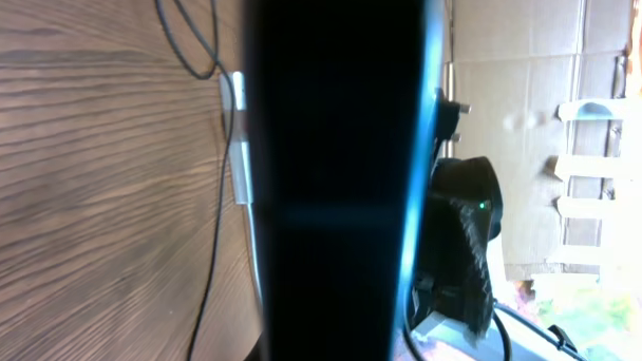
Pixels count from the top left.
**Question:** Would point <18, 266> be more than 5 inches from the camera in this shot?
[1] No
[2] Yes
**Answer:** [2] Yes

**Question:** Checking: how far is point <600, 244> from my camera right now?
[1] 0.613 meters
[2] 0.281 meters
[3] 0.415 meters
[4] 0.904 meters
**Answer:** [4] 0.904 meters

